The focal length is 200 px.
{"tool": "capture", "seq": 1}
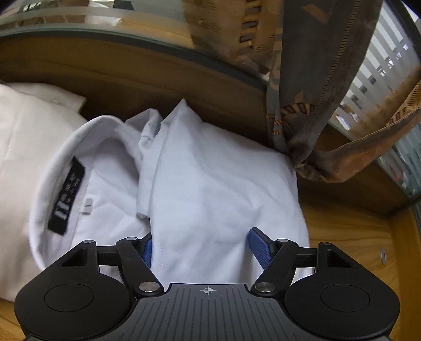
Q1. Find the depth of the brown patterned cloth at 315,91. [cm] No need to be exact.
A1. About 16 cm.

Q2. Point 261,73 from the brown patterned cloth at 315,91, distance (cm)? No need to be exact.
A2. About 6 cm.

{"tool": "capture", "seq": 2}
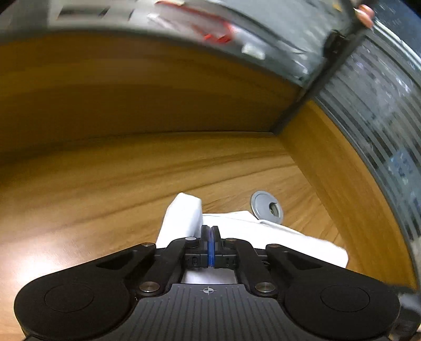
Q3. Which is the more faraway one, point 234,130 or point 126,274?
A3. Point 234,130.

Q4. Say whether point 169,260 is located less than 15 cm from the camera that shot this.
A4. Yes.

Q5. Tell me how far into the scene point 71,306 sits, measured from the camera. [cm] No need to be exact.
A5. About 4 cm.

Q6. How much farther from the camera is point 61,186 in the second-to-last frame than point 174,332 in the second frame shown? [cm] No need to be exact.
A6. 7 cm.

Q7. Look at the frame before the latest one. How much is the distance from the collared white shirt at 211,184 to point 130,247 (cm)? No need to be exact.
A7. About 8 cm.

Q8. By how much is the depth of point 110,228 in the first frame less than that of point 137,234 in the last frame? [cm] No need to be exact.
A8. 4 cm.

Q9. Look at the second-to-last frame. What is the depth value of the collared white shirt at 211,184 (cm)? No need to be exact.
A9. About 15 cm.

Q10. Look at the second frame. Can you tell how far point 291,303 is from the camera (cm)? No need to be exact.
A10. About 5 cm.

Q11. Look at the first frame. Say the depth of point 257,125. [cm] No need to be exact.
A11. About 23 cm.

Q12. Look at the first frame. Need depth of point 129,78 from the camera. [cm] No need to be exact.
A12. About 18 cm.

